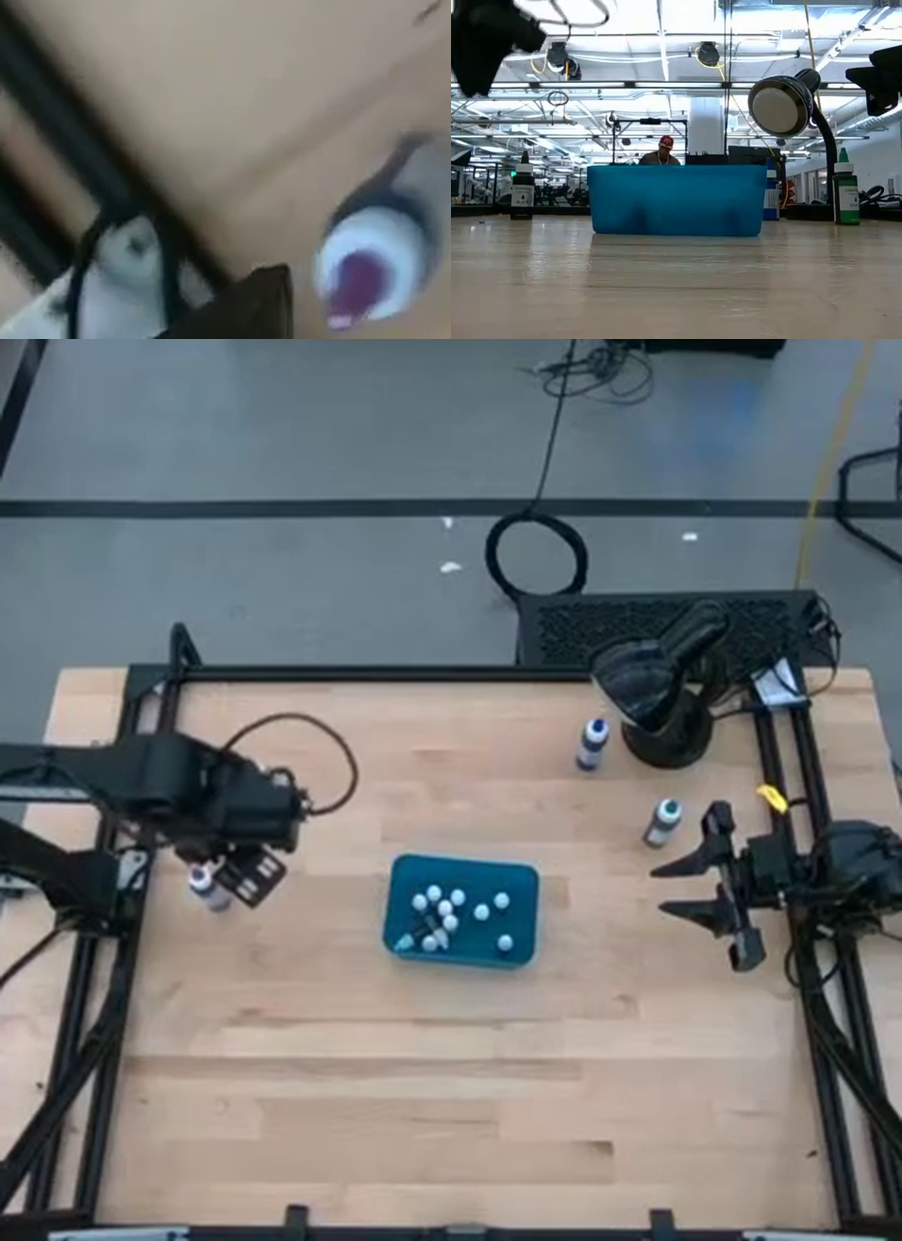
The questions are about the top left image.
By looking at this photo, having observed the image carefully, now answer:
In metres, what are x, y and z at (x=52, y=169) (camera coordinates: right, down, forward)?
(-0.077, 0.000, 0.338)

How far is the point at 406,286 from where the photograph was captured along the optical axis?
0.179 meters

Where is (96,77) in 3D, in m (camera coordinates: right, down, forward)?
(-0.054, -0.040, 0.315)

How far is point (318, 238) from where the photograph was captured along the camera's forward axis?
29.4cm

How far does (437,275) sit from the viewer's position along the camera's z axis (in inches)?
10.91

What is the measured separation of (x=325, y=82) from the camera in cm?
27.3

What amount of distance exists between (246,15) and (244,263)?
0.364 feet

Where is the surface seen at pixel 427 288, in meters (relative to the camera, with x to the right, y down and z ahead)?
(0.087, 0.051, 0.280)

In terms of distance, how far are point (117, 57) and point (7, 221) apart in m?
0.096

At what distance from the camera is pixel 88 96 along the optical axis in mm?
320

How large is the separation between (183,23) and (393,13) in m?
0.089

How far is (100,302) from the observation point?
1.009ft

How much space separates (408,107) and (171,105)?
0.104m

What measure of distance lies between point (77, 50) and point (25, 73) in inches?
0.93

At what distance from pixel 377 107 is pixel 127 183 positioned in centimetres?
11.2

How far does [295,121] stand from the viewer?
0.283m

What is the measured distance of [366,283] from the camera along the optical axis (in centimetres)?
17.9

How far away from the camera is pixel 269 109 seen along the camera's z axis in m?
0.286
